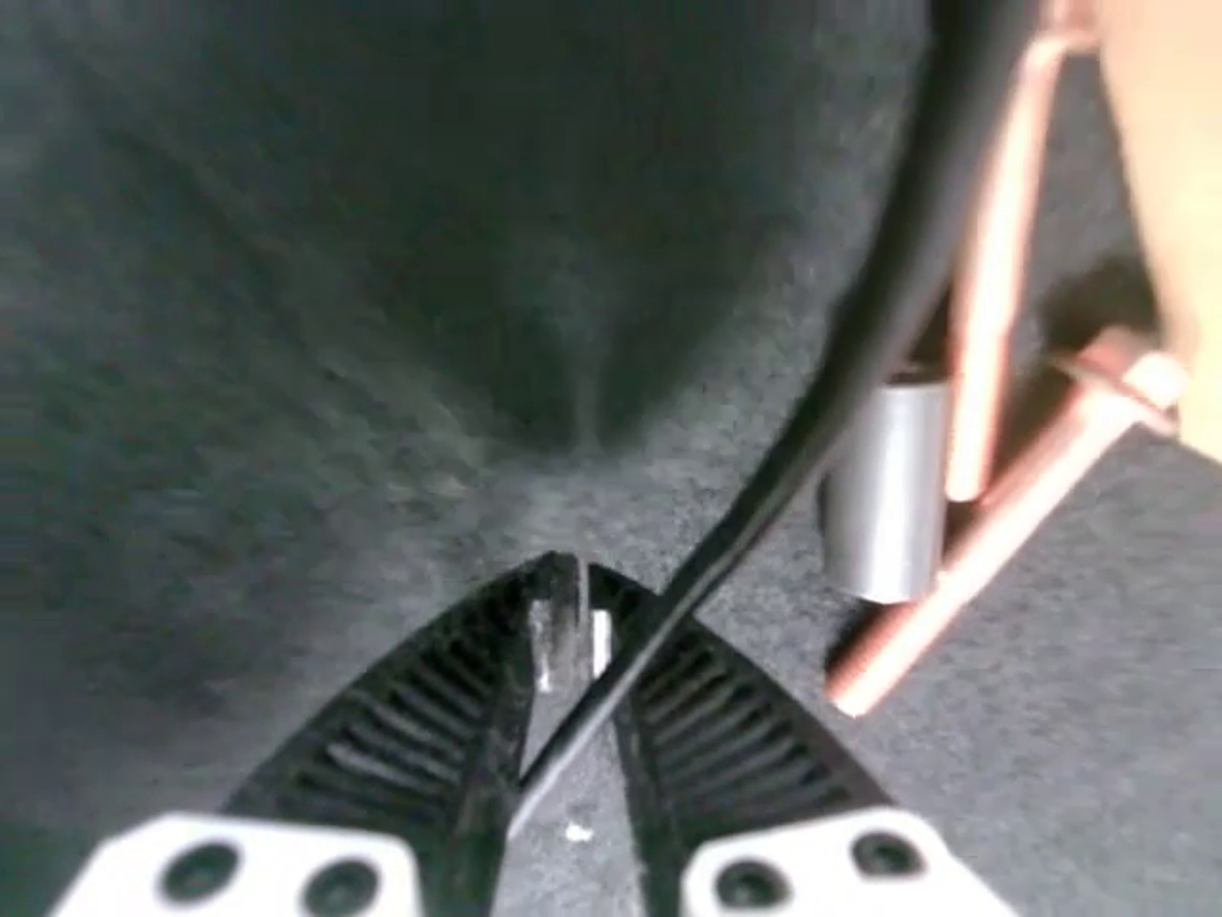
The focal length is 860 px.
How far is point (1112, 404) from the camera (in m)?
0.12
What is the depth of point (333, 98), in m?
0.12
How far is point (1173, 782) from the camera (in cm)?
16.5
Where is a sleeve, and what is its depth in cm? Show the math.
Pixel: (883, 488)
Endpoints: (822, 480), (942, 485)
Apparent size = √((942 − 822)² + (485 − 480)²) = 120 px
Real size ≈ 1.8 cm
Distance = focal length × real size ÷ apparent size = 860 × 1.8 ÷ 120 = 12.9 cm
